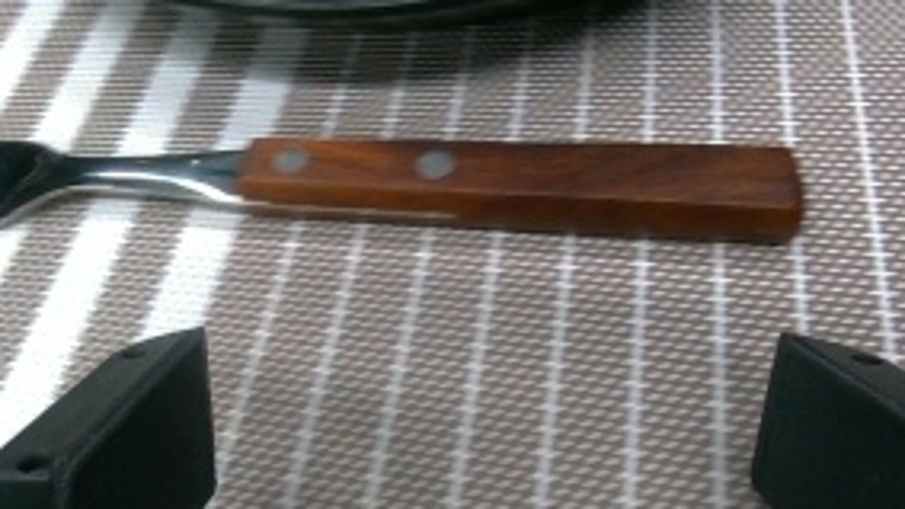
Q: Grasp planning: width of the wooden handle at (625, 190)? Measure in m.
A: Roughly 0.015 m.
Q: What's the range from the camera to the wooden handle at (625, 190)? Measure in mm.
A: 118 mm, roughly.
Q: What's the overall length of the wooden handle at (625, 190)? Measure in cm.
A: Probably 9.8 cm.
